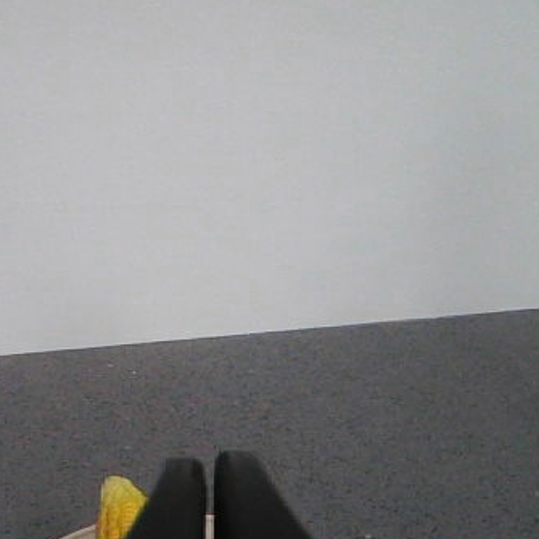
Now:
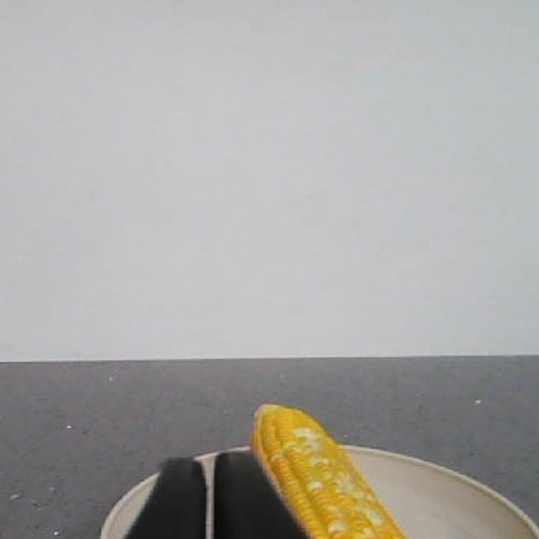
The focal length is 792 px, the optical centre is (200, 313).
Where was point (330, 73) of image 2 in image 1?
[166, 52]
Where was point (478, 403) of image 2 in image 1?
[320, 403]
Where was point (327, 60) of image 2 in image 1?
[162, 37]
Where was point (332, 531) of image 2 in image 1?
out of view
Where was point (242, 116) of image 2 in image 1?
[72, 100]
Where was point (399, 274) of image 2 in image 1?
[246, 255]
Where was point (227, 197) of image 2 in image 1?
[64, 186]
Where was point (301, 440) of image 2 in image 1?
out of view
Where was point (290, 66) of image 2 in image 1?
[122, 45]
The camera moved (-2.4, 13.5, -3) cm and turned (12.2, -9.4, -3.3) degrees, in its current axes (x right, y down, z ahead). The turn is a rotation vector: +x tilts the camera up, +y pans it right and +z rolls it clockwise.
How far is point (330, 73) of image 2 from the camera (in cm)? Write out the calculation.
Match in image 1: (166, 52)
Lens distortion: small
With the camera's turn undone = (166, 52) rotated by (-12.2, 9.4, 3.3) degrees = (305, 230)
Disparity in y = 230 - 73 = 157 px
Pixels from centre = 230 - 313 = -83 px
Depth = (focal length · move down - pixels from centre · move ahead) / disparity = (792 · 13.5 - (-83) · (-3)) / 157 = (10692 - 249) / 157 = 10443 / 157 = 66.5 cm
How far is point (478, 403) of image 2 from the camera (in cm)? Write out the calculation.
Match in image 1: (320, 403)
Lens distortion: small
With the camera's turn undone = (320, 403) rotated by (-12.2, 9.4, 3.3) degrees = (457, 600)
Disparity in y = 600 - 403 = 197 px
Pixels from centre = 600 - 313 = 287 px
Depth = (focal length · move down - pixels from centre · move ahead) / disparity = (792 · 13.5 - 287 · (-3)) / 197 = (10692 - (-861)) / 197 = 11553 / 197 = 58.6 cm
